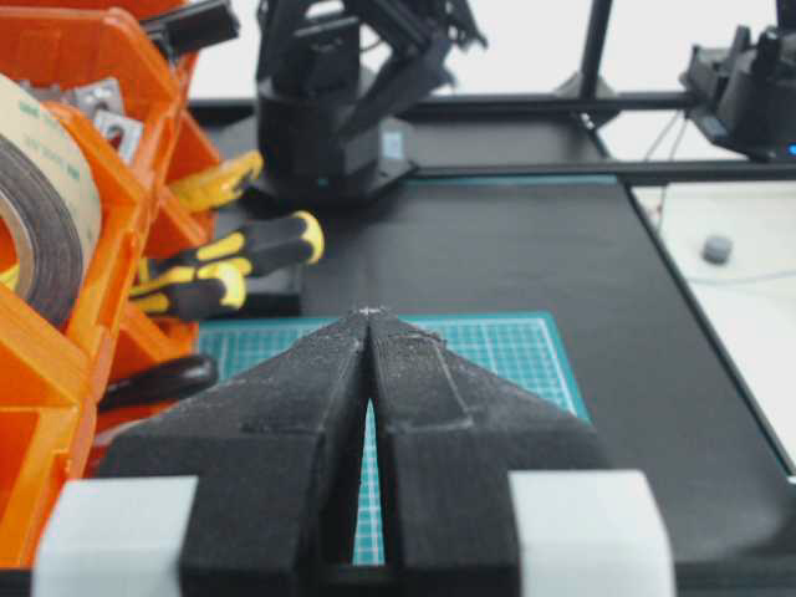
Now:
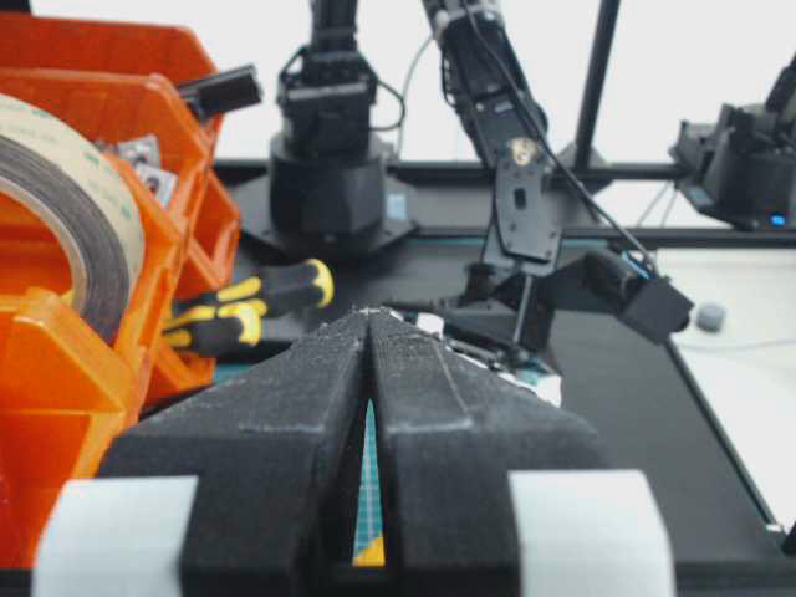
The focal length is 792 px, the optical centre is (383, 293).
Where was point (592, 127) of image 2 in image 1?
[600, 53]
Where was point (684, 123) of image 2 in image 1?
[696, 48]
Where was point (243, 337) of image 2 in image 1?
[226, 300]
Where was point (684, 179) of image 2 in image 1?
[696, 108]
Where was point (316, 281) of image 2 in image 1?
[305, 236]
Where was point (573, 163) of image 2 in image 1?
[579, 94]
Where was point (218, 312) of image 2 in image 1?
[197, 273]
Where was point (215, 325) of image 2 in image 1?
[195, 287]
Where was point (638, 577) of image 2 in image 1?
on the gripper
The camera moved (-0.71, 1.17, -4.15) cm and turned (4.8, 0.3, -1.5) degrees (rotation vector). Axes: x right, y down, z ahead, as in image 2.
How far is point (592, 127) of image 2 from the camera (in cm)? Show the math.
Same point in image 1: (600, 53)
Lens distortion: small
With the camera's turn undone = (600, 53) rotated by (-4.8, -0.3, 1.5) degrees = (596, 130)
Disparity in x = 596 - 592 = 4 px, too small to triangulate
Depth ≈ 94.9 cm
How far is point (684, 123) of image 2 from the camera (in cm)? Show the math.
Same point in image 1: (696, 48)
Lens distortion: small
With the camera's turn undone = (696, 48) rotated by (-4.8, -0.3, 1.5) degrees = (690, 127)
Disparity in x = 690 - 684 = 6 px, too small to triangulate
Depth ≈ 97.9 cm
